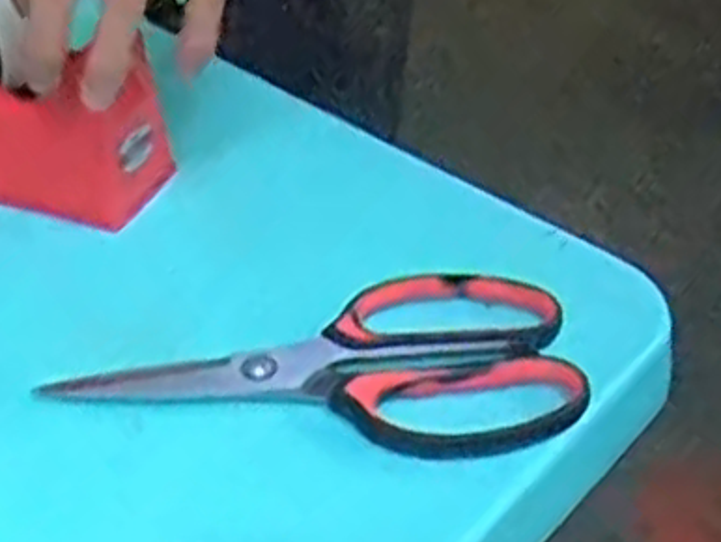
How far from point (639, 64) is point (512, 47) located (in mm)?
121

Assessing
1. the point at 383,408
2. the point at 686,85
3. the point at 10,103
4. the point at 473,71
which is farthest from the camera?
the point at 473,71

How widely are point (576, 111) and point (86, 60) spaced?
16.23 inches

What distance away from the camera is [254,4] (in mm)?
912

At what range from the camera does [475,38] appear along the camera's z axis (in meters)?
0.819

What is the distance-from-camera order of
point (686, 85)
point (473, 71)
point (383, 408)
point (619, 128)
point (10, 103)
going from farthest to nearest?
point (473, 71), point (619, 128), point (686, 85), point (10, 103), point (383, 408)

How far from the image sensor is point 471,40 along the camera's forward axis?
2.696ft

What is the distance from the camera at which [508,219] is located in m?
0.538

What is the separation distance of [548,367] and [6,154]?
0.862 feet

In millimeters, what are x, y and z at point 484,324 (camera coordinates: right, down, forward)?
(52, 22, 464)

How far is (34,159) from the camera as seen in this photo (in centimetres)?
51.5

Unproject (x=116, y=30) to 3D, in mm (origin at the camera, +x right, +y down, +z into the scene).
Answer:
(-96, -95, 452)

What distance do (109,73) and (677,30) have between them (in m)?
0.350

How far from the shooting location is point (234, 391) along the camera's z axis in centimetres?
44.1

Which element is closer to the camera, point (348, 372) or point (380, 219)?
point (348, 372)

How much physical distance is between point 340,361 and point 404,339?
2.9 cm

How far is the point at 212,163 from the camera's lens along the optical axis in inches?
22.01

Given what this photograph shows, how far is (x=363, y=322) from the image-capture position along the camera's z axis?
46.2 cm

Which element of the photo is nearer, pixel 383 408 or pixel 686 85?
pixel 383 408

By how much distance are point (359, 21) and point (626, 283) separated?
46.0 cm

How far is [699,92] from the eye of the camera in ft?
2.167

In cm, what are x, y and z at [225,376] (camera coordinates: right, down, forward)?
(-5.3, 4.2, 44.2)
